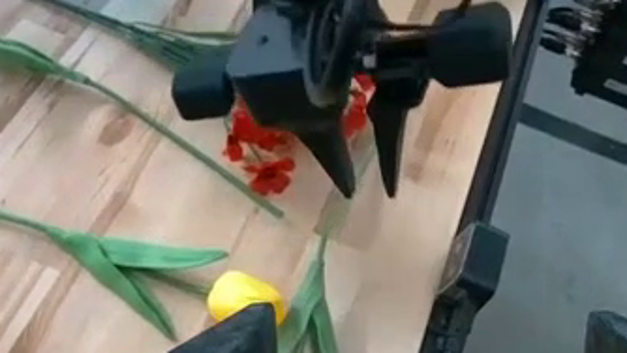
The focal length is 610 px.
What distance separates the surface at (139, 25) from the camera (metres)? 0.50 metres
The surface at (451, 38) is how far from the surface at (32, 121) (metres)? 0.30 metres
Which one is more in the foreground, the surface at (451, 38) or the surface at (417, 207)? the surface at (451, 38)
